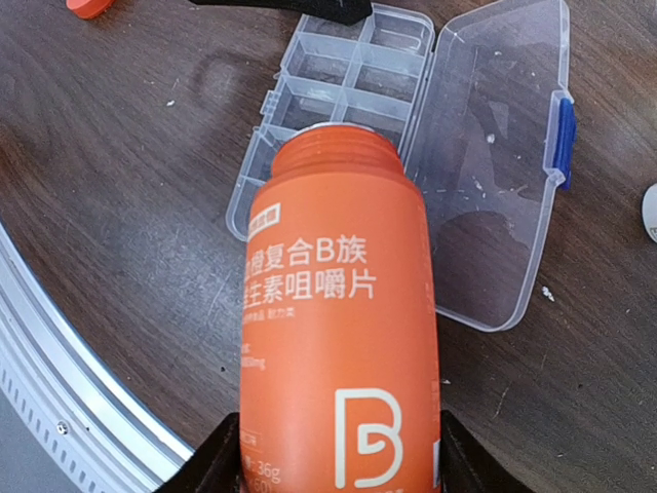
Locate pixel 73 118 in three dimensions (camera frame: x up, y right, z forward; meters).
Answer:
(0.087, -0.181, 0.185)

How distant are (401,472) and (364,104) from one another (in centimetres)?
14.3

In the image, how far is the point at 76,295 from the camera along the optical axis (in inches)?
7.05

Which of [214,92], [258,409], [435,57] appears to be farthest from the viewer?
[214,92]

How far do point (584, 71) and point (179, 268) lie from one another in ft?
0.81

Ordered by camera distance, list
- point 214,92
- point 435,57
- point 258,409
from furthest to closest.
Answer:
point 214,92, point 435,57, point 258,409

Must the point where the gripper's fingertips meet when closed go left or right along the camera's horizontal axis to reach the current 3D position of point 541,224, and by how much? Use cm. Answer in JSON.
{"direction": "right", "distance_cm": 5.7}

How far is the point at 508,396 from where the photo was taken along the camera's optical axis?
0.14 meters

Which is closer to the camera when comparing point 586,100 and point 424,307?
point 424,307

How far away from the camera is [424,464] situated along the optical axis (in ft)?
0.21

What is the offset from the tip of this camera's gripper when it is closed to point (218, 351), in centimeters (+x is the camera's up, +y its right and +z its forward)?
(0.0, -6.0, 7.2)

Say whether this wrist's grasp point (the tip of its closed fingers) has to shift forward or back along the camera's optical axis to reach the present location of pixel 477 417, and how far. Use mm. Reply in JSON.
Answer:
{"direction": "forward", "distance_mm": 53}

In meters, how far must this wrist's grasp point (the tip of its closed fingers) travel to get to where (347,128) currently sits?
0.09

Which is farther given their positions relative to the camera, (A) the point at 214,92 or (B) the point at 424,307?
(A) the point at 214,92

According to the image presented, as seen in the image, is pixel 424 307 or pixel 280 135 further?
pixel 280 135

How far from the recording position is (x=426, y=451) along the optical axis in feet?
0.22

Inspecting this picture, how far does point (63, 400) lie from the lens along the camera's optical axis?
178 millimetres

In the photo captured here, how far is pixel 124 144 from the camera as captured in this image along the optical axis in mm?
177

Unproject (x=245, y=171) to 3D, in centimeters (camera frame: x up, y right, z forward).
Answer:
(3.4, -4.0, 15.5)

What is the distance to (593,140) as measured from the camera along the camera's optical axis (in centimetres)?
14.1

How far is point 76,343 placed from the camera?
178 millimetres

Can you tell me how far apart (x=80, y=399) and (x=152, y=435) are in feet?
0.21

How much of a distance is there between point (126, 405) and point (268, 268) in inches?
6.79

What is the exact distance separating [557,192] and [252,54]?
0.570ft

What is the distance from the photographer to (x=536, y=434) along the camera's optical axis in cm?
14.0

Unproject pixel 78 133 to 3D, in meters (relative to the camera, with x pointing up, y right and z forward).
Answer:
(0.075, -0.172, 0.184)

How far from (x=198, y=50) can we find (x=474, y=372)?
22.7cm
